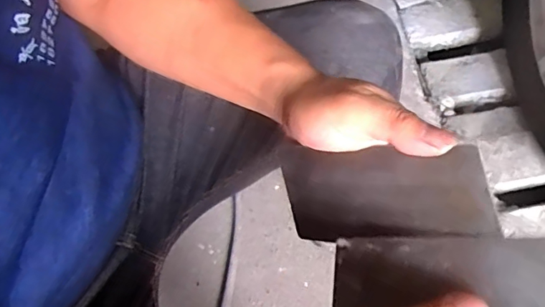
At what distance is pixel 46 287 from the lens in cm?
33.0

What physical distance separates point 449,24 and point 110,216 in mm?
1026

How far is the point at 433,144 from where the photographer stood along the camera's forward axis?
26.5cm

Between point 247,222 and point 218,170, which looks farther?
point 247,222

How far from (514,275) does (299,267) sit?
24.20 inches

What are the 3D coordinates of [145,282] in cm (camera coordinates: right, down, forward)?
(-12.0, 12.3, 47.0)

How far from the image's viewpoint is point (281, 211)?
0.914m

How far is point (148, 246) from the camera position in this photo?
19.11 inches

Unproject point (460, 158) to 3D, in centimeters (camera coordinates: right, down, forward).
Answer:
(10.3, 0.3, 27.0)

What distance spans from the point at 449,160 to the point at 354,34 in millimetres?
222

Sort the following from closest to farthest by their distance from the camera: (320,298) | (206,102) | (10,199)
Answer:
(10,199)
(206,102)
(320,298)

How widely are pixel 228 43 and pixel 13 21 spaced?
0.137 metres

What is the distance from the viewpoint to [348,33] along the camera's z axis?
463mm

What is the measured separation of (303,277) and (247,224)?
139 mm

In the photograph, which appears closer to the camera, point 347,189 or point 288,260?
point 347,189

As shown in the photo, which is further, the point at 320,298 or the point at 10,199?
the point at 320,298

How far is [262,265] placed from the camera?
871mm

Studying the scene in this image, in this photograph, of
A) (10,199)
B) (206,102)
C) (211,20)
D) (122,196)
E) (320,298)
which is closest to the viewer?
(10,199)

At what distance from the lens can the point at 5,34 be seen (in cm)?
26.0

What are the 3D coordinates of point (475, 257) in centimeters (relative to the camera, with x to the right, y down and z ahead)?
(11.5, 5.8, 27.9)

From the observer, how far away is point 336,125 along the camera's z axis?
0.931 ft

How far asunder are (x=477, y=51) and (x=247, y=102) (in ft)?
3.088

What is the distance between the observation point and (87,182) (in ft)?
1.184
